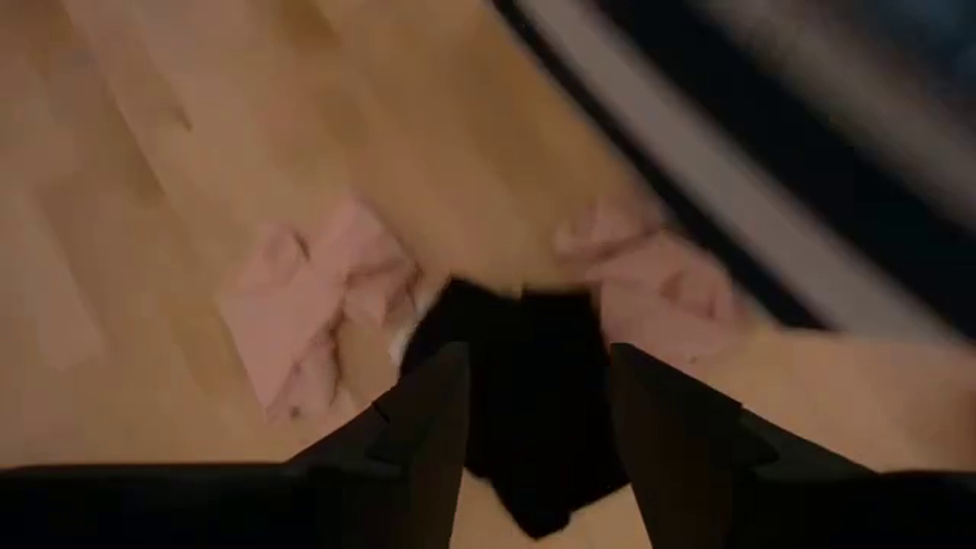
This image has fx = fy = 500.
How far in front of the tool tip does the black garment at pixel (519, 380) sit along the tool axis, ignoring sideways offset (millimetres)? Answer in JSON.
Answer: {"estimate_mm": 199}
